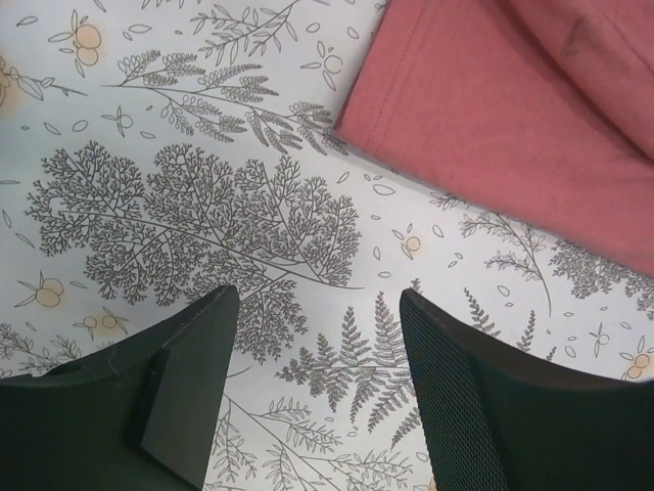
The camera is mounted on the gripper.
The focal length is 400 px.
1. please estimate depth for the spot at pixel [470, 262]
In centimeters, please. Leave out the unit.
21.0
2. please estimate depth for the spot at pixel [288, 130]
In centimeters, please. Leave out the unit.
18.6
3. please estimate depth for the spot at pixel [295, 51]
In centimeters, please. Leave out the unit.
17.9
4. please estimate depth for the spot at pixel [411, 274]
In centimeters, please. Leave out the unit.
20.8
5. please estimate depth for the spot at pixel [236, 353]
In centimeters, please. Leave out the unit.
20.8
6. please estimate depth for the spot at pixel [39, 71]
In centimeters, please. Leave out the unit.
17.1
